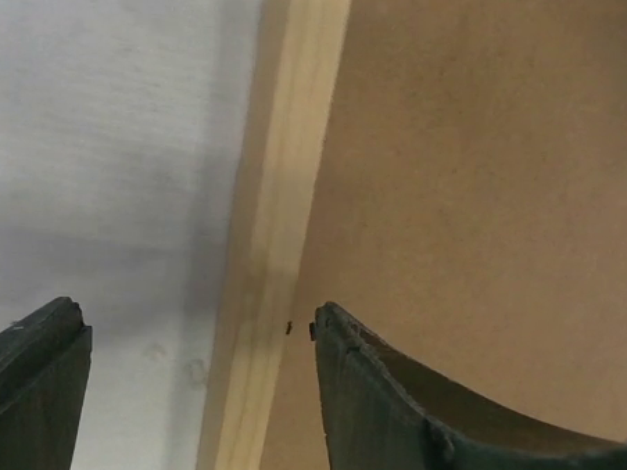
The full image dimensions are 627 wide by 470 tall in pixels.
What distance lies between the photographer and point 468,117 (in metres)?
0.187

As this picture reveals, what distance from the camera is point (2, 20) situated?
12.3 centimetres

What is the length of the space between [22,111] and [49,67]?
1.2cm

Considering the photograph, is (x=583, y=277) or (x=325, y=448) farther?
(x=583, y=277)

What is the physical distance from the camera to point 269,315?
0.175m

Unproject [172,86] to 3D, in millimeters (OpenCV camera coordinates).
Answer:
(-35, -37, 146)

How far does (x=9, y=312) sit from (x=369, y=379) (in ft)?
0.341

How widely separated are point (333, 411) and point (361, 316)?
0.079 metres

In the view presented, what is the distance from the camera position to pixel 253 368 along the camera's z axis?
18.0 cm

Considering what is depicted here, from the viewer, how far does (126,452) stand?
18.3 cm

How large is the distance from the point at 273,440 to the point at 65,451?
0.316ft

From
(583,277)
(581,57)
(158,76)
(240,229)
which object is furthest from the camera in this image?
(583,277)

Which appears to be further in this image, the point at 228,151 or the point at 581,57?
the point at 581,57

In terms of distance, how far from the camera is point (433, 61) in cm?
17.4

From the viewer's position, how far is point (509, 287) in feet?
0.735

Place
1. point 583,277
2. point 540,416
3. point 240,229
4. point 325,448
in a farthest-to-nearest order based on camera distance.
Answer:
point 540,416, point 583,277, point 325,448, point 240,229

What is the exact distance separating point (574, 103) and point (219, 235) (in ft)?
0.394

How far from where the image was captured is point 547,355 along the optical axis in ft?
0.813

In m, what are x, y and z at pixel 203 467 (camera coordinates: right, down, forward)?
(-0.037, 0.078, 0.195)

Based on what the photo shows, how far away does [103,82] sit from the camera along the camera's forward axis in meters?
0.138

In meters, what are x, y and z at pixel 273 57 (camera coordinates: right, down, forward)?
(-0.010, -0.044, 0.149)

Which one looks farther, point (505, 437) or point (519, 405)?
point (519, 405)
